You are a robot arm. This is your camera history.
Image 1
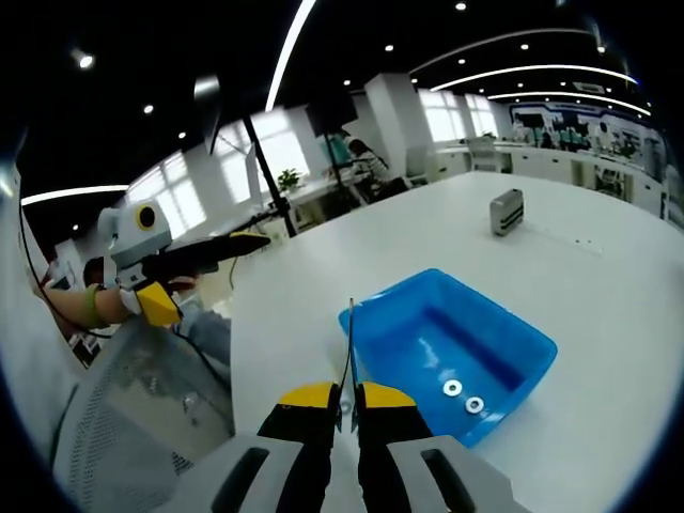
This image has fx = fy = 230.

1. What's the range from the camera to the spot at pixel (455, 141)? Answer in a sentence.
The camera is separated from the spot at pixel (455, 141) by 4440 millimeters.
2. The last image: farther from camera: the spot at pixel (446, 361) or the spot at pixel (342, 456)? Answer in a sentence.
Ranking the spot at pixel (446, 361) and the spot at pixel (342, 456) by depth, the farther comes out as the spot at pixel (446, 361).
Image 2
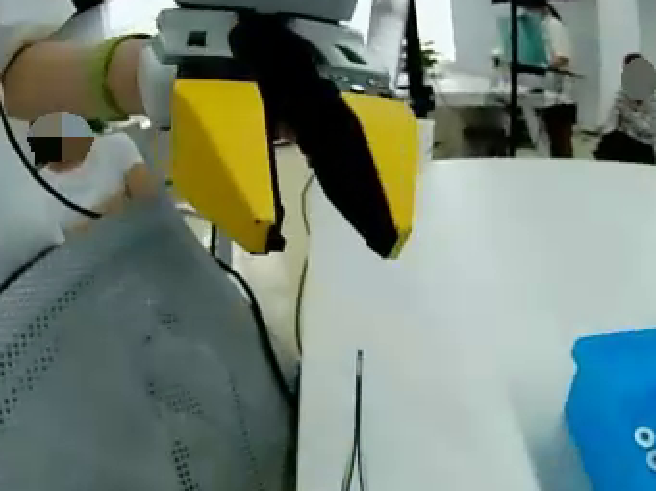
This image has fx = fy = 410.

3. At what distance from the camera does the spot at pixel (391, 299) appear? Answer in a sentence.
In this image, the depth of the spot at pixel (391, 299) is roughly 336 millimeters.
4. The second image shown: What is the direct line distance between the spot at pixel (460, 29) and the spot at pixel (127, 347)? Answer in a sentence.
The spot at pixel (127, 347) lies at a distance from the spot at pixel (460, 29) of about 4449 millimeters.
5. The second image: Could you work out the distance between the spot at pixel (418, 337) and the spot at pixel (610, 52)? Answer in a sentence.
The Euclidean distance from the spot at pixel (418, 337) to the spot at pixel (610, 52) measures 4273 millimeters.
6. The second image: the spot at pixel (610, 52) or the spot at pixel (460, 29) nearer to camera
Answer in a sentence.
From the camera's viewpoint, the closer of the spot at pixel (610, 52) and the spot at pixel (460, 29) is the spot at pixel (610, 52).
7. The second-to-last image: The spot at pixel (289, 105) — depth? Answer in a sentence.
The distance from the camera to the spot at pixel (289, 105) is 3361 millimeters.
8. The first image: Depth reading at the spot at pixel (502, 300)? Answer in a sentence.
The distance from the camera to the spot at pixel (502, 300) is 224 millimeters.
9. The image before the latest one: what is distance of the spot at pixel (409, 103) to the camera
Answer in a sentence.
The camera is separated from the spot at pixel (409, 103) by 3055 millimeters.
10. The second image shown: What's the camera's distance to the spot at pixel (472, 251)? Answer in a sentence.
Relative to the camera, the spot at pixel (472, 251) sits at a depth of 393 millimeters.
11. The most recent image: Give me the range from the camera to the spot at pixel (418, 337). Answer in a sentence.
The range from the camera to the spot at pixel (418, 337) is 286 millimeters.
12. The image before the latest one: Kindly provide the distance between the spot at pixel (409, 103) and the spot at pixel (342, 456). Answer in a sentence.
The straight-line distance between the spot at pixel (409, 103) and the spot at pixel (342, 456) is 4478 millimeters.
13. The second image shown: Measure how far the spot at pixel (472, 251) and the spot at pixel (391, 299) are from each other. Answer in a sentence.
Measured point to point, the spot at pixel (472, 251) and the spot at pixel (391, 299) are 116 millimeters apart.
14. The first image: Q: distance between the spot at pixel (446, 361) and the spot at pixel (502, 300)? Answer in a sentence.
The Euclidean distance from the spot at pixel (446, 361) to the spot at pixel (502, 300) measures 115 millimeters.
